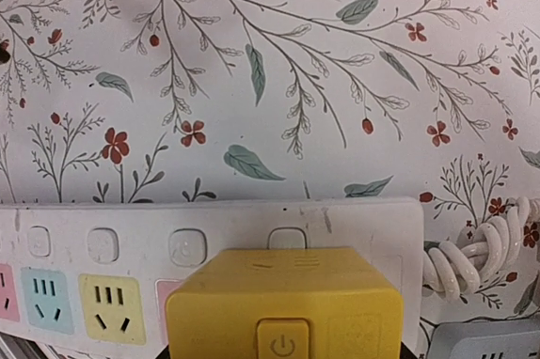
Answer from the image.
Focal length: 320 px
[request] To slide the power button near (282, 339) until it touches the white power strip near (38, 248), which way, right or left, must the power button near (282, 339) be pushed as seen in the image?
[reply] Left
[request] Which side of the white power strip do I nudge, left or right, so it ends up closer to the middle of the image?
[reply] Left
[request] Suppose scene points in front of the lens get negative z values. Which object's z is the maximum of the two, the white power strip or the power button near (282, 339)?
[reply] The power button
